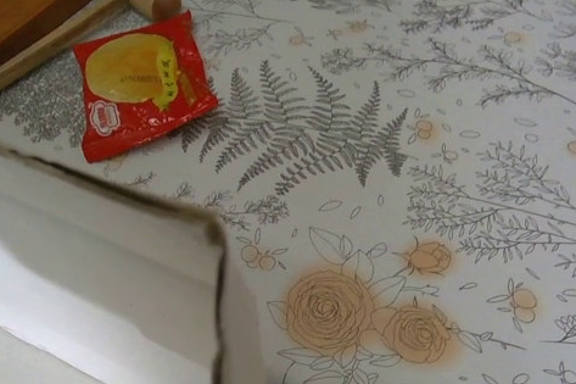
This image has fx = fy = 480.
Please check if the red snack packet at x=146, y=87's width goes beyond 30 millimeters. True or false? True
